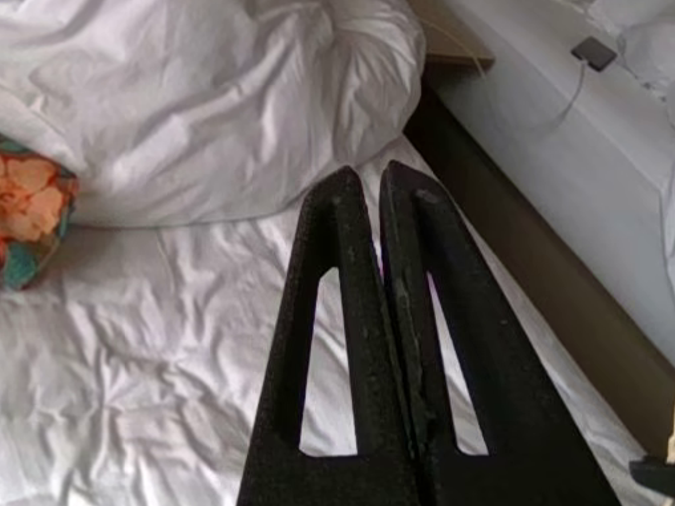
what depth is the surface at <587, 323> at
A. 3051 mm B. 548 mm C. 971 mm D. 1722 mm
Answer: D. 1722 mm
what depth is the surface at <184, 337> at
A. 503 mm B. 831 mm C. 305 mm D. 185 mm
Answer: B. 831 mm
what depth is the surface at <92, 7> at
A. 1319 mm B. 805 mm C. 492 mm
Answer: B. 805 mm
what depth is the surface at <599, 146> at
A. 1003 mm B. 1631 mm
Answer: B. 1631 mm
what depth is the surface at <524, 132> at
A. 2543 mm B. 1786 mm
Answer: B. 1786 mm
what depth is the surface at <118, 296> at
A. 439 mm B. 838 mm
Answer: B. 838 mm
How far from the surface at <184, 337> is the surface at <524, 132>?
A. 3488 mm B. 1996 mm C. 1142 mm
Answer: C. 1142 mm
